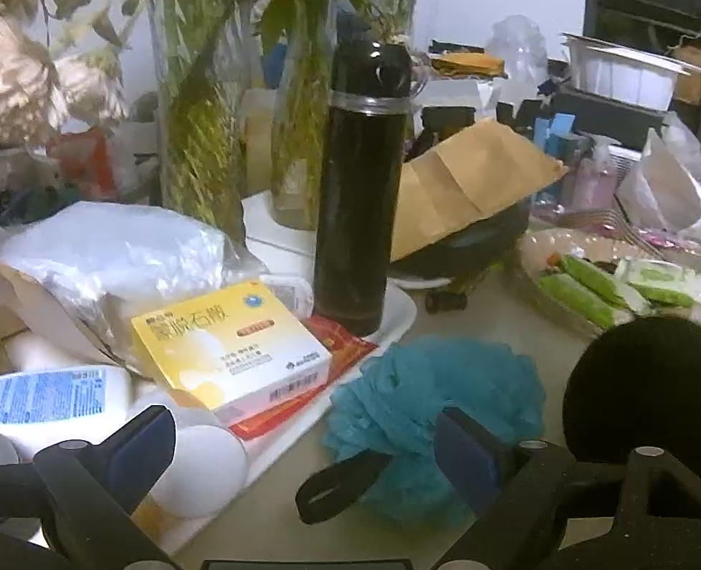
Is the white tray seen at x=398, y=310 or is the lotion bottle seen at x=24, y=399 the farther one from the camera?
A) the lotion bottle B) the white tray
B

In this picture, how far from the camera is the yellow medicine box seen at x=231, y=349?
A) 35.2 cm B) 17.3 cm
A

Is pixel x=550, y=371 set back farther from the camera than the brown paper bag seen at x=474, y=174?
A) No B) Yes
A

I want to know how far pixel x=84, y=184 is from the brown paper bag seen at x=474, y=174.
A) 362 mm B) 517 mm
B

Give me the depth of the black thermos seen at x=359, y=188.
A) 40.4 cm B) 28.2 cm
A

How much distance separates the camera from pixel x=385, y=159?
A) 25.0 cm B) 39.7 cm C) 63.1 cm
B

